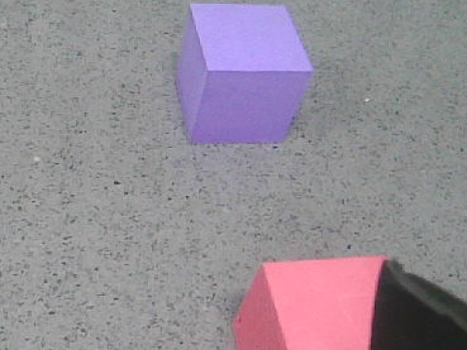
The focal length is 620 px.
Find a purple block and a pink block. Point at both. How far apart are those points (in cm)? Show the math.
Purple block: pixel (243, 71), depth ≈ 34.0 cm
Pink block: pixel (313, 346), depth ≈ 23.8 cm
Gap in the image plane ≈ 12.3 cm
Depth gap = 34.0 - 23.8 = 10.2 cm
Straight-line distance = sqrt(gap in the image plane^2 + depth gap^2) = sqrt(12.3^2 + 10.2^2) = 16.0 cm
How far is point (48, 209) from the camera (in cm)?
33.9
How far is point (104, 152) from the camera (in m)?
0.370
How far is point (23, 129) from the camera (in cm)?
37.5
